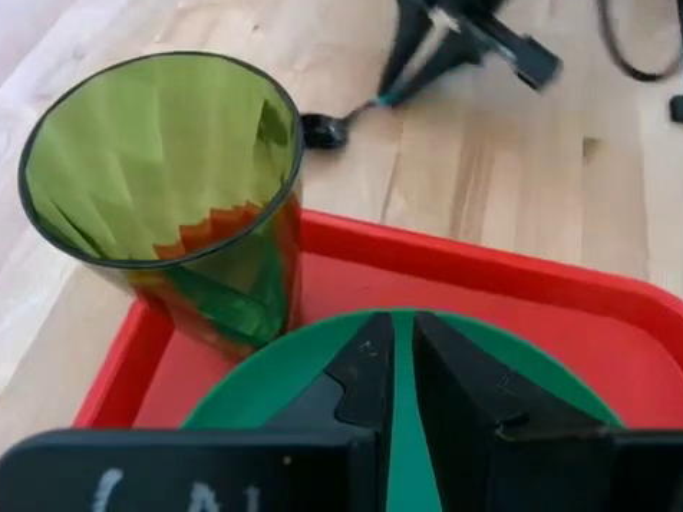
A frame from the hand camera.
> Which half of the photo should I crop off to remove the part of the red tray @ (633, 340), right or left?
right
> Would the NumPy slice img[:, img.shape[1] // 2:] include the cup?
no
> To push the cup off the farther of the photo's left and right edges, which side of it do I poke, left or right?
left
